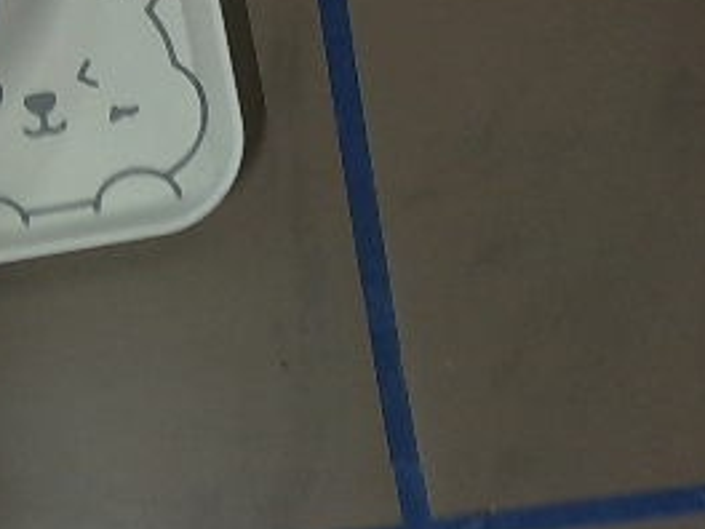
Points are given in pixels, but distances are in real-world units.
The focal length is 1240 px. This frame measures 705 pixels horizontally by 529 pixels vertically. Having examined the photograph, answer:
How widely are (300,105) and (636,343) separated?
143 millimetres

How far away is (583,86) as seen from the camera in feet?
1.414

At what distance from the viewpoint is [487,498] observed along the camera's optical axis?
450 mm

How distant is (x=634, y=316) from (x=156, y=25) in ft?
0.640

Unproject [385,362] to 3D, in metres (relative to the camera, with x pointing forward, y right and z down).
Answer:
(0.444, 0.012, 0.034)

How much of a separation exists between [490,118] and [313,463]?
0.449 feet

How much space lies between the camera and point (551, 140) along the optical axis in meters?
0.433

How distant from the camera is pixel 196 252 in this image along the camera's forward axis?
441mm

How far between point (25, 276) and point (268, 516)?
0.122m

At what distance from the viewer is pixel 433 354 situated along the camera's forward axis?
0.444 meters

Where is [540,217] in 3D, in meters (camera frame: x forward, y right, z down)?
(0.437, 0.065, -0.017)

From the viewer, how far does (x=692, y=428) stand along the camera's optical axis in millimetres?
446

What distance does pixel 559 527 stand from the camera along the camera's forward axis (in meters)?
0.451

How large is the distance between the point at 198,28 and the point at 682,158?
0.173m

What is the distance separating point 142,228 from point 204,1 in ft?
0.270

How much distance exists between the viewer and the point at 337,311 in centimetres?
44.2

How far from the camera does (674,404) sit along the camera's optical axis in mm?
445

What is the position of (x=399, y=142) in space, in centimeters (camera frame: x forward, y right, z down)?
(43.4, 1.6, -4.3)
